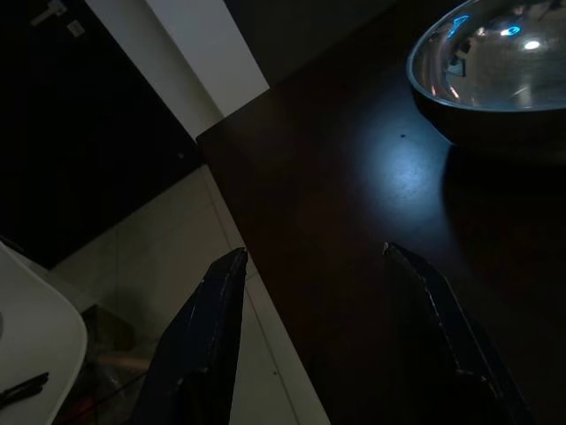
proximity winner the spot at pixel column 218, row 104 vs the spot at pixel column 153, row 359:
the spot at pixel column 153, row 359
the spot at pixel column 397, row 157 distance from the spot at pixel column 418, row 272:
21 cm
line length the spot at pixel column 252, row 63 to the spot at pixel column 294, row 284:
76 cm
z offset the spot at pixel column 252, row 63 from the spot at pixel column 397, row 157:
60 cm
